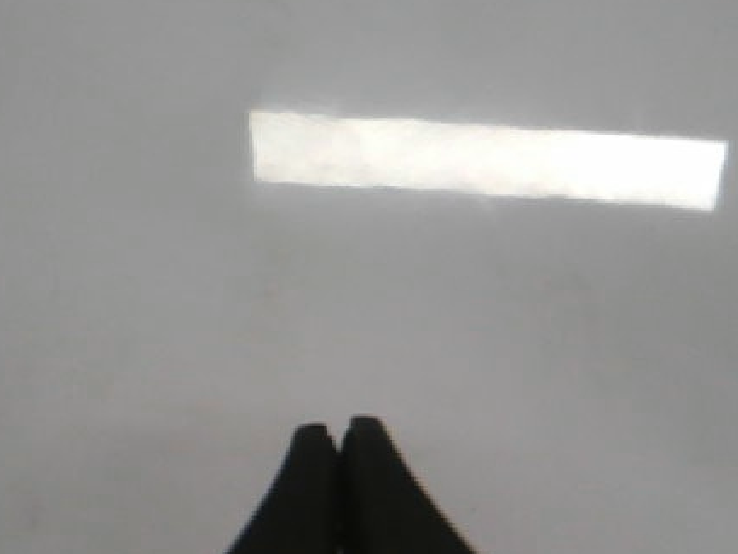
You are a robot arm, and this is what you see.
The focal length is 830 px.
deeper object, the spot at pixel x=171, y=513 vs the spot at pixel x=665, y=50: spot at pixel x=665, y=50
the spot at pixel x=609, y=370 distance to camera (cm): 20.2
distance between the spot at pixel x=588, y=459 and the spot at pixel x=665, y=50 (cm): 11.2
the spot at pixel x=588, y=459 camera range (cm): 19.7
depth to the spot at pixel x=70, y=336 (cm): 21.2
distance camera to the spot at pixel x=493, y=420 (cm): 20.0
distance from camera to the spot at pixel x=16, y=251 (cm): 22.0
